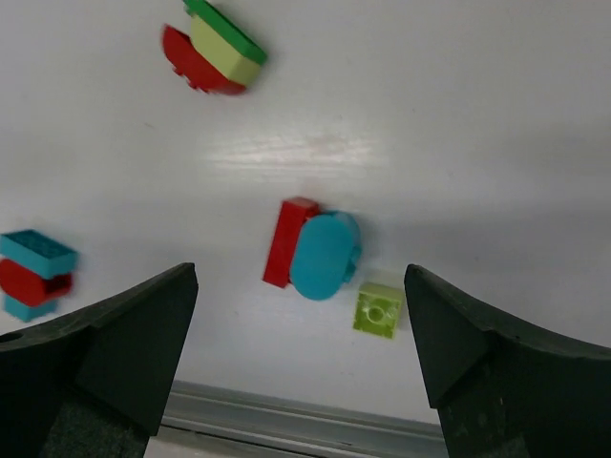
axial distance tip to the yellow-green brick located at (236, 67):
0.17 m
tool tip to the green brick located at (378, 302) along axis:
0.05 m
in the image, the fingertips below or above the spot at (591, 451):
above
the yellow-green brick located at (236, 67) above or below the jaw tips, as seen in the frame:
above
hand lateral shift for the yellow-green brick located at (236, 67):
left by 0.05 m
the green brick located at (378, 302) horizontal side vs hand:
right
